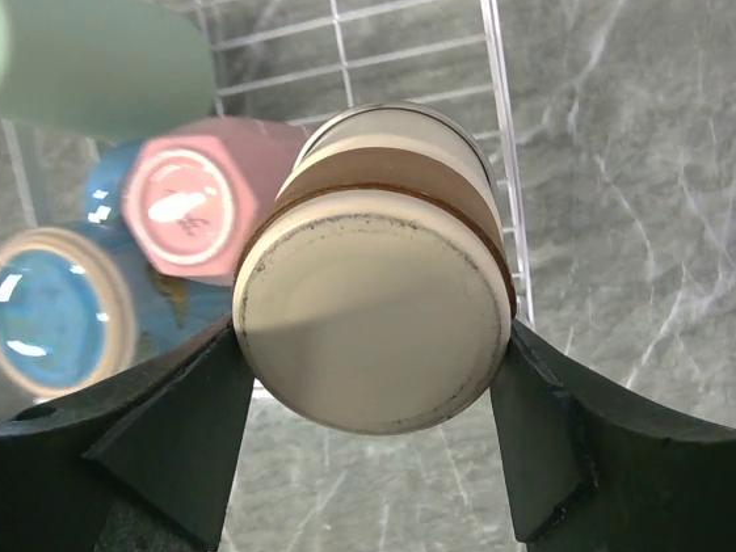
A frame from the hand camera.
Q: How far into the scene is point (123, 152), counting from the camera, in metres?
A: 0.244 metres
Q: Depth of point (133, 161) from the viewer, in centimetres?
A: 24.2 centimetres
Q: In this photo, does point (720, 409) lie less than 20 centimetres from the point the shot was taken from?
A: no
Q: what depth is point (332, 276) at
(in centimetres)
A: 11.6 centimetres
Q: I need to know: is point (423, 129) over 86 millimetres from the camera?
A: yes
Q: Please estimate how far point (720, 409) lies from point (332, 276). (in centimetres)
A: 31.8 centimetres
